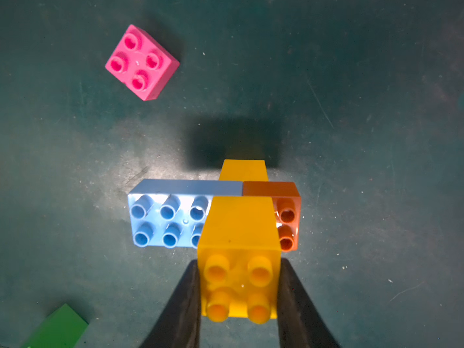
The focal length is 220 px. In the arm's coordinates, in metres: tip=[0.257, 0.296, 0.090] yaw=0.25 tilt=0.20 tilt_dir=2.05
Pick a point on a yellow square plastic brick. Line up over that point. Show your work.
Yellow square plastic brick: pixel (240, 281)
Going straight down, the gripper lands at: (234, 274)
Offset right in the image ≈ 0.003 m
Offset up in the image ≈ 0.011 m (measured in the arm's xy plane; from this camera angle, the point appears below the landing spot)
Image right, in the arm's axes = (cos(yaw), sin(yaw)) = (cos(0.25), sin(0.25)) = (0.969, 0.247)
Image up, in the arm's axes = (-sin(yaw), cos(yaw)) = (-0.247, 0.969)
Move = offset right × image right + offset up × image up = 0.003 × (0.969, 0.247) + 0.011 × (-0.247, 0.969) = (0.000, 0.011) m
Goal = tip + move = (0.257, 0.296) + (0.000, 0.011) = (0.257, 0.307) m
Distance to move = √(0.000² + 0.011²) = 0.011 m
Lined up to begin with (within 0.02 m)? 0.011 < 0.02, so yes
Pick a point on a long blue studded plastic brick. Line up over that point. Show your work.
Long blue studded plastic brick: pixel (166, 220)
Going straight down, the gripper lands at: (234, 274)
Offset right in the image ≈ -0.037 m
Offset up in the image ≈ 0.009 m
Image right, in the arm's axes = (cos(yaw), sin(yaw)) = (cos(0.25), sin(0.25)) = (0.969, 0.247)
Image up, in the arm's axes = (-sin(yaw), cos(yaw)) = (-0.247, 0.969)
Move = offset right × image right + offset up × image up = -0.037 × (0.969, 0.247) + 0.009 × (-0.247, 0.969) = (-0.038, 0.000) m
Goal = tip + move = (0.257, 0.296) + (-0.038, 0.000) = (0.219, 0.296) m
Distance to move = √((-0.038)² + 0.000²) = 0.038 m
Lined up to begin with (within 0.02 m)? 0.038 ≥ 0.02, so no
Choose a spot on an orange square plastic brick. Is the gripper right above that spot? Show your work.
Orange square plastic brick: pixel (287, 217)
Going straight down, the gripper lands at: (234, 274)
Offset right in the image ≈ 0.027 m
Offset up in the image ≈ 0.012 m
Image right, in the arm's axes = (cos(yaw), sin(yaw)) = (cos(0.25), sin(0.25)) = (0.969, 0.247)
Image up, in the arm's axes = (-sin(yaw), cos(yaw)) = (-0.247, 0.969)
Move = offset right × image right + offset up × image up = 0.027 × (0.969, 0.247) + 0.012 × (-0.247, 0.969) = (0.023, 0.018) m
Goal = tip + move = (0.257, 0.296) + (0.023, 0.018) = (0.280, 0.314) m
Distance to move = √(0.023² + 0.018²) = 0.029 m
Lined up (within 0.02 m)? 0.029 ≥ 0.02, so no
